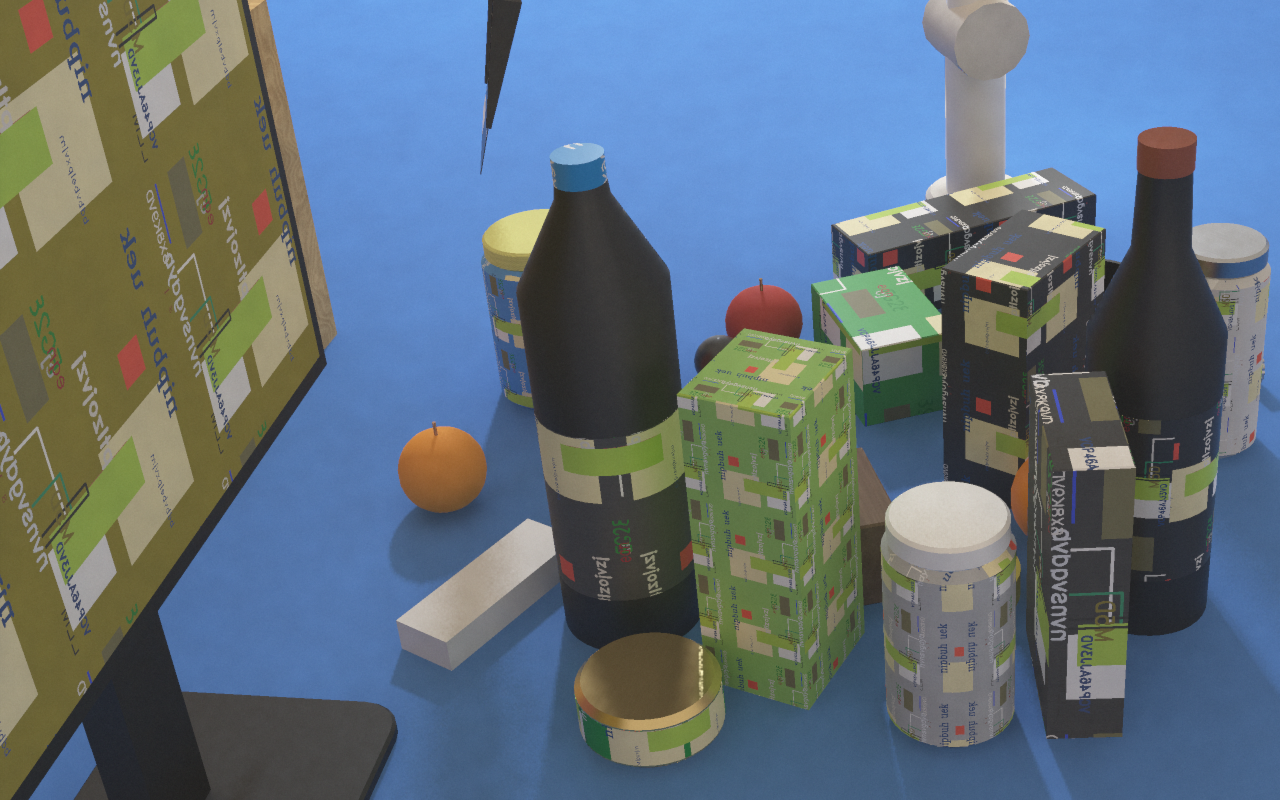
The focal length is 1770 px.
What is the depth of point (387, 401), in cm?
137.8
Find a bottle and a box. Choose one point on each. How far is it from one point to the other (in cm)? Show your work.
Bottle: pixel (1165, 386), depth ≈ 95.9 cm
Box: pixel (1011, 336), depth ≈ 110.4 cm
Gap across the image ≈ 6.2 cm
Depth gap = 110.4 − 95.9 = 14.5 cm
Distance = √(gap across the image² + depth gap²) = √(6.2² + 14.5²) = 15.8 cm
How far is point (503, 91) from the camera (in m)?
1.944
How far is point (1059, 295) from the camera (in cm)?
111.6
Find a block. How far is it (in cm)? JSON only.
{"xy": [482, 597], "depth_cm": 110.7}
